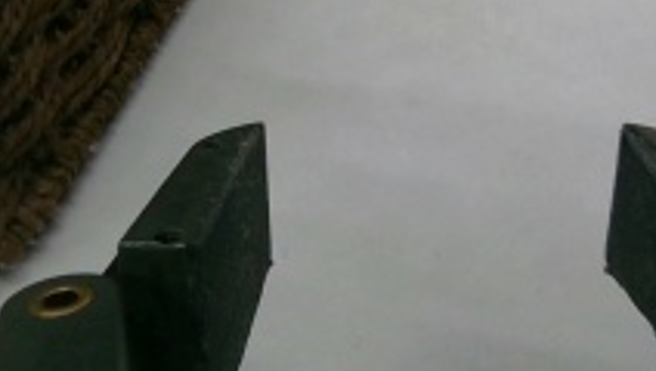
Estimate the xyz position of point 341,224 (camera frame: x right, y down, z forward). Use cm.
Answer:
(0.4, 0.9, 15.5)

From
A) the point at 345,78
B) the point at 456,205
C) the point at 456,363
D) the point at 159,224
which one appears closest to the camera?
the point at 159,224

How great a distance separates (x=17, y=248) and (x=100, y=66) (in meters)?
0.048

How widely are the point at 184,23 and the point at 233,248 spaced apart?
5.25 inches

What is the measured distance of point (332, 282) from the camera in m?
0.146

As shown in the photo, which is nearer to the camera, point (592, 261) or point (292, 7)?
point (592, 261)

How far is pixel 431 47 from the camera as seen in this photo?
18.8 cm

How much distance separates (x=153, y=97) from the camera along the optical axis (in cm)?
18.3

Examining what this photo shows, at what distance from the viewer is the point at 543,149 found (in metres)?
0.163

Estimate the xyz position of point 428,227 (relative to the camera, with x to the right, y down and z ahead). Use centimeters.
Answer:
(2.3, 0.9, 15.3)

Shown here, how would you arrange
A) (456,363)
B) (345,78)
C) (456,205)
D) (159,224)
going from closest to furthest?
(159,224) < (456,363) < (456,205) < (345,78)

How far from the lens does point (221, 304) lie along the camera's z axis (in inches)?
3.16

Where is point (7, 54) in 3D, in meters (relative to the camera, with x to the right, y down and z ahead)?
(-0.063, -0.026, 0.137)

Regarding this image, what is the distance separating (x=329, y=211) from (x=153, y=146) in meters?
0.050

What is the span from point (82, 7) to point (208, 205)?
3.90 inches

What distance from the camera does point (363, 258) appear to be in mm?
150

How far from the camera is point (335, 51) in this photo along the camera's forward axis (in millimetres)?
190

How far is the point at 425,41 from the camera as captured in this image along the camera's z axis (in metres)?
0.190

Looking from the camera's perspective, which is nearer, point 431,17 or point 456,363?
point 456,363

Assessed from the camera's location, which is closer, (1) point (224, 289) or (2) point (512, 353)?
(1) point (224, 289)

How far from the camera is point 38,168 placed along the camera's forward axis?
0.153 m

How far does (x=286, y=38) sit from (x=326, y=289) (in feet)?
0.268

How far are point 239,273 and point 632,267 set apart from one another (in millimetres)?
53
